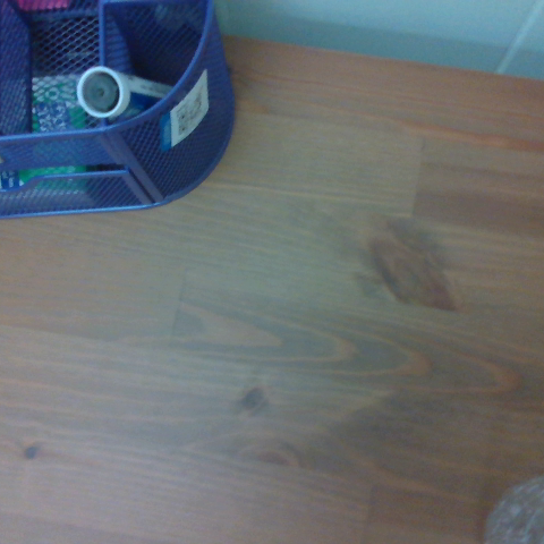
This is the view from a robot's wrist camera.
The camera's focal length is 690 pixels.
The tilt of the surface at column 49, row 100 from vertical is 78 degrees.
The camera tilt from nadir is 8 degrees.
